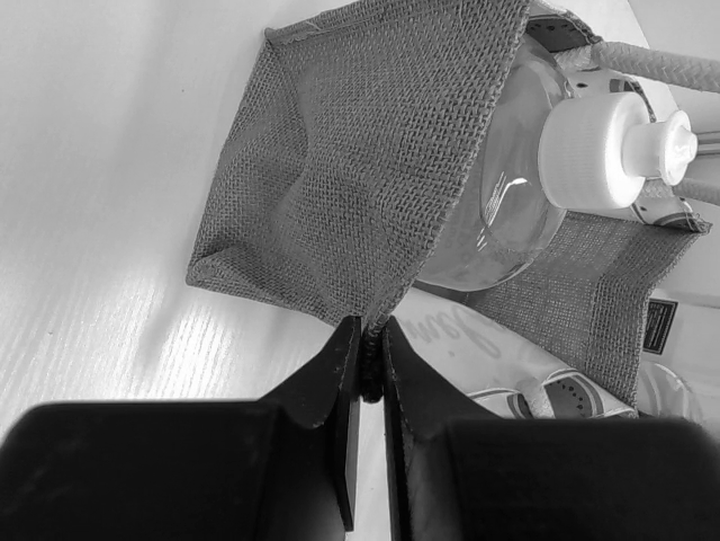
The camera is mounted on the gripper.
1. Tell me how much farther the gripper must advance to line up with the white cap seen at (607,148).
Still 0.013 metres.
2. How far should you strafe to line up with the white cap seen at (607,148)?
Looks like 0.059 metres right.
